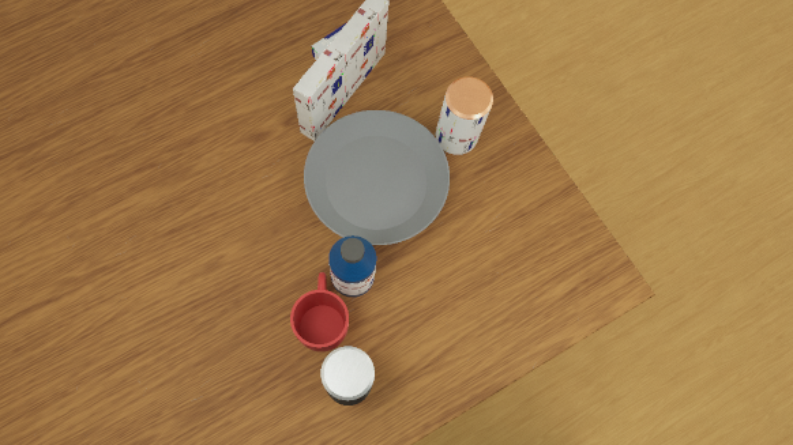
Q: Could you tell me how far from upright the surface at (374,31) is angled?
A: 1°
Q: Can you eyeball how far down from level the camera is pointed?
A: 71°
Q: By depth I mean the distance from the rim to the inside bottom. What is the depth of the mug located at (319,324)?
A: 3 in
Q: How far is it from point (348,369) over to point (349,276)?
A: 5 in
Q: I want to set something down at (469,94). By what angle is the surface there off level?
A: 0°
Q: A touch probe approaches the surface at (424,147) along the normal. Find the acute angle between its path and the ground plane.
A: 52°
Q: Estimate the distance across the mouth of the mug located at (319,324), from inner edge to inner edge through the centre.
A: 3 in
